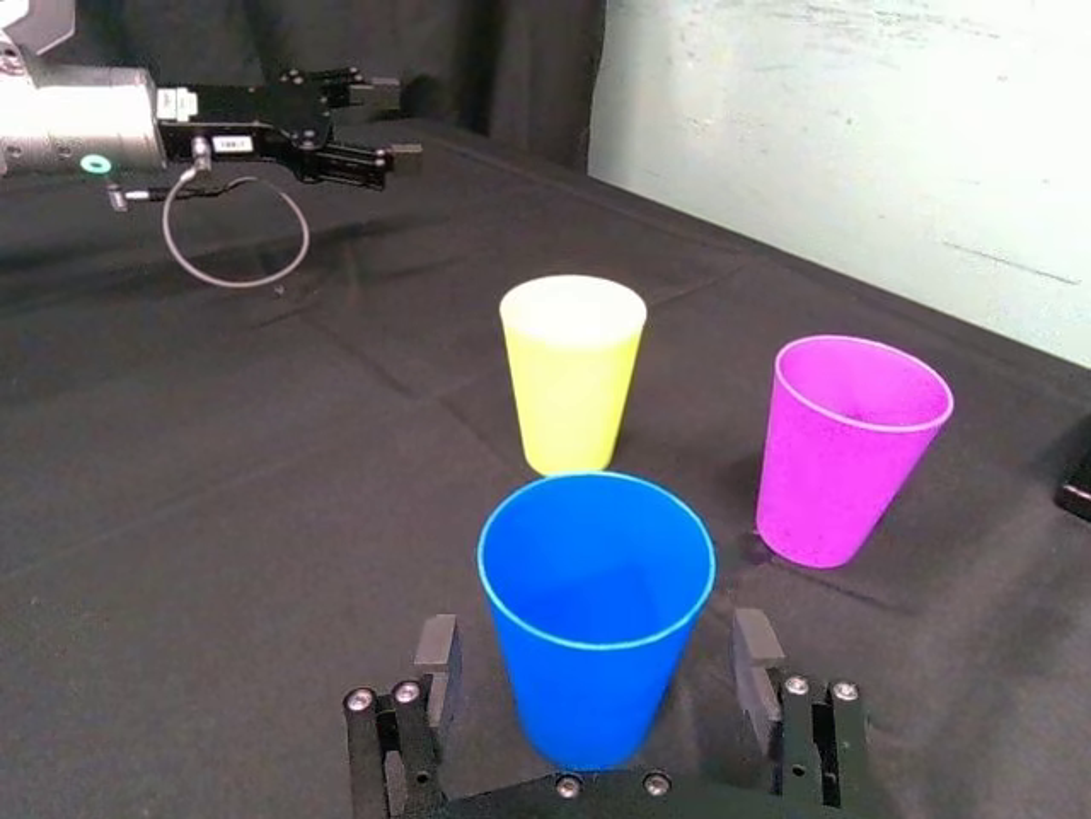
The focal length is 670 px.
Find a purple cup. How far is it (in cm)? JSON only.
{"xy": [842, 485], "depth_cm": 24.8}
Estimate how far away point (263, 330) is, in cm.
44.0
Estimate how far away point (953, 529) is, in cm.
30.4
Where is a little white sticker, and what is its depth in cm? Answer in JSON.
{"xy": [222, 144], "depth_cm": 39.7}
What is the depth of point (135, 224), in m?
0.585
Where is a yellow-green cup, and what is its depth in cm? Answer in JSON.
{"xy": [566, 422], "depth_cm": 29.9}
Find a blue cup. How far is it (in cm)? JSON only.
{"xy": [597, 563], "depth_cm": 22.7}
